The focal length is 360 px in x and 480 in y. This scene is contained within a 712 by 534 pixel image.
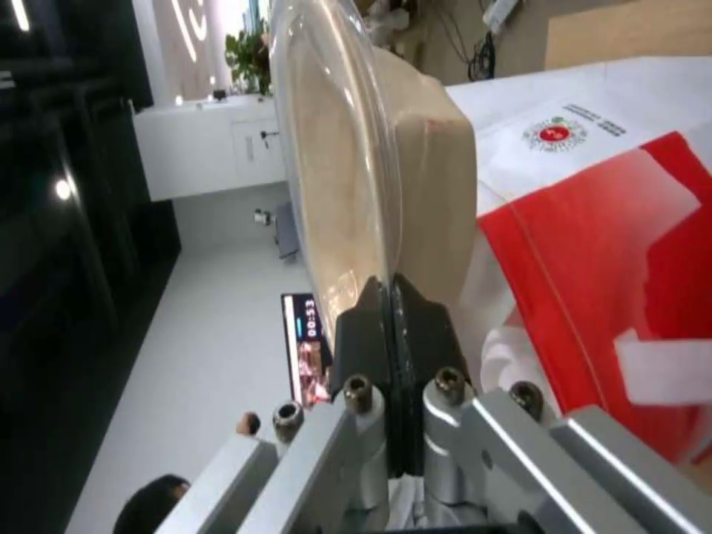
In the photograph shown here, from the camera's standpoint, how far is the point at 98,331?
11.847 feet

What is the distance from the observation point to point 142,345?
11.977ft

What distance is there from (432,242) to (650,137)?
185 mm

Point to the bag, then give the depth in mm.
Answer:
(615,245), 193 mm

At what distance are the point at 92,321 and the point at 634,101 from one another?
14.876 ft

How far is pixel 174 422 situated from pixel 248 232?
2.275 meters

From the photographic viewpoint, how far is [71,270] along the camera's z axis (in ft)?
11.514

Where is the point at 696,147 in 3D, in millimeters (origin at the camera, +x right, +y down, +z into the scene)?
(221, -60, 230)

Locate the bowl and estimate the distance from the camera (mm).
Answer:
[434,185], 162 mm

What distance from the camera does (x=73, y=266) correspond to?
3527 mm

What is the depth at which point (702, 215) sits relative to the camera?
0.200 meters

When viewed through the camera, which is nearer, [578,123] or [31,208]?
[578,123]

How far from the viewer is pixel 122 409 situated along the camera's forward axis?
123.66 inches

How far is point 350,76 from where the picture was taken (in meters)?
0.142

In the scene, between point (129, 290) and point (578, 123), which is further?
point (129, 290)

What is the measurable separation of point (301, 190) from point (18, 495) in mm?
3504

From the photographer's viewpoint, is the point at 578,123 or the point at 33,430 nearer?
the point at 578,123

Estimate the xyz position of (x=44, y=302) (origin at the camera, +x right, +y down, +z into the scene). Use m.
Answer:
(-2.764, 0.213, 3.152)

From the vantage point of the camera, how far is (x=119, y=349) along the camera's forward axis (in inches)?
138.22
